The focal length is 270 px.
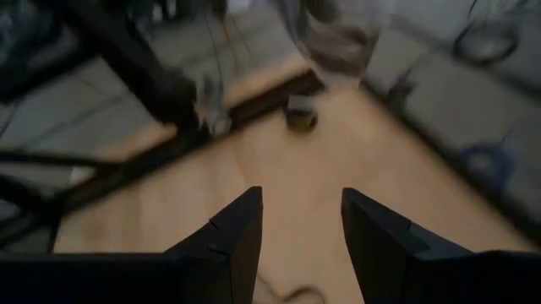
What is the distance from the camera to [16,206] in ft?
1.816

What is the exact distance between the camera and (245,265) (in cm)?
7.6

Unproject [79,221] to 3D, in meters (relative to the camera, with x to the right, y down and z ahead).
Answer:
(-0.420, 0.149, 0.590)

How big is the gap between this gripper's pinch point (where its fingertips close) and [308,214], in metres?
0.343

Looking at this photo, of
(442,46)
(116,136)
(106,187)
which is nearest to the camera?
(106,187)

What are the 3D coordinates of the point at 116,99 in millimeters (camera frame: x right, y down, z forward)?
(-1469, -503, 2550)

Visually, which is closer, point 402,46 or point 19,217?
point 19,217

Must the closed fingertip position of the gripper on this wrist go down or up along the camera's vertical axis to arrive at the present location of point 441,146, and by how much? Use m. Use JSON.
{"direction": "up", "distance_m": 0.029}

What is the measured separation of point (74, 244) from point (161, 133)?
0.298m

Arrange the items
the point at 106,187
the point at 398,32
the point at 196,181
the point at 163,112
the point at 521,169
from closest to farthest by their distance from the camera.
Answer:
1. the point at 163,112
2. the point at 196,181
3. the point at 106,187
4. the point at 521,169
5. the point at 398,32

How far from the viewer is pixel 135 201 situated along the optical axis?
57.6 cm

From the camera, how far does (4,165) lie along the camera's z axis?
0.490 metres

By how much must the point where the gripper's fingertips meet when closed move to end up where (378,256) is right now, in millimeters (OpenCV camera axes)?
(17, 9, -37)

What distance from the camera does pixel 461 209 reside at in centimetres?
37.4

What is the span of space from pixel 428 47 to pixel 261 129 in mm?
1606

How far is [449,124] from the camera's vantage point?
51.41 inches

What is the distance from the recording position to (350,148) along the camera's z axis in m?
0.494

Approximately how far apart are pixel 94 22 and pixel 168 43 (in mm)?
2971

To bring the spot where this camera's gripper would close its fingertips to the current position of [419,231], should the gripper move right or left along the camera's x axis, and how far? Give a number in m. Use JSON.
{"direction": "right", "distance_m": 0.026}

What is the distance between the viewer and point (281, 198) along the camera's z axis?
473 millimetres

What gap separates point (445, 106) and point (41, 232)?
163.9 centimetres

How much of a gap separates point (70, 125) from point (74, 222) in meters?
2.424

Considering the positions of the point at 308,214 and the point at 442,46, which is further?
the point at 442,46

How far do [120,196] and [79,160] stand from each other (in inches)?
4.42

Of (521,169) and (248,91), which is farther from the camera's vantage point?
(521,169)

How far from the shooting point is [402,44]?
180.3cm

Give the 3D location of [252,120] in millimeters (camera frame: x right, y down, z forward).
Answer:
(-47, -74, 623)
